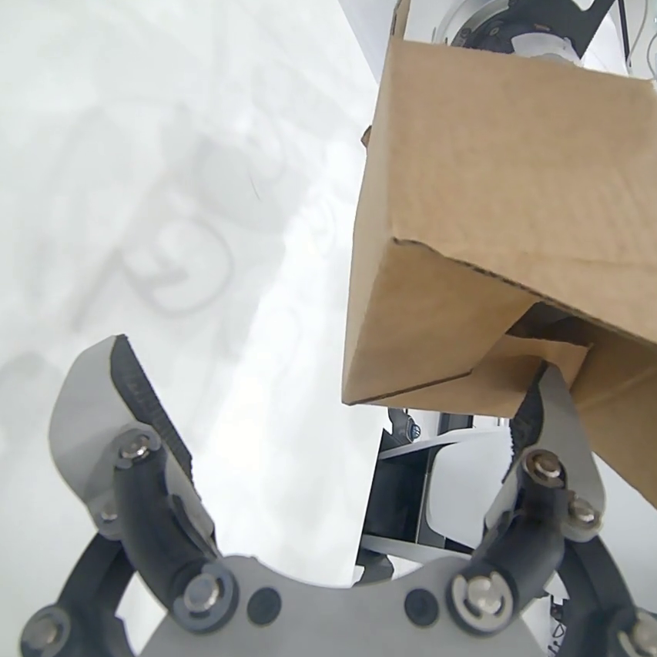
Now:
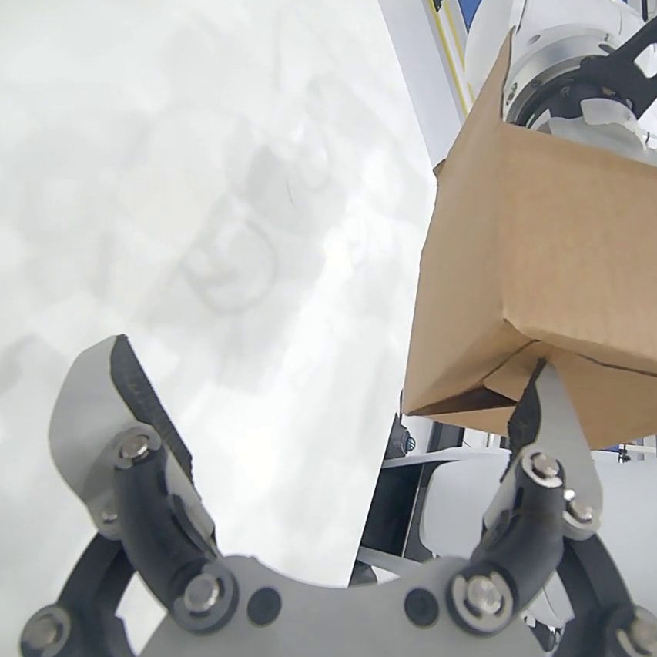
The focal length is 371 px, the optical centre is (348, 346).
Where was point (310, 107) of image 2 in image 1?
[257, 98]
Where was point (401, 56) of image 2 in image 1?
[372, 46]
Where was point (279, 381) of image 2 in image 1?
[249, 377]
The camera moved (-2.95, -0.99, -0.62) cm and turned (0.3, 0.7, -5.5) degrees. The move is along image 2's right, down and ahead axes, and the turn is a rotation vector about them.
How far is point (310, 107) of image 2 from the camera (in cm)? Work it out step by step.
Match in image 1: (257, 98)
Lens distortion: too large to triangulate
Depth by eye ≈ 33.9 cm
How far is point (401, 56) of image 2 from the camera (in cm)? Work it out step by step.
Match in image 1: (372, 46)
Lens distortion: too large to triangulate
Depth by eye ≈ 185.8 cm
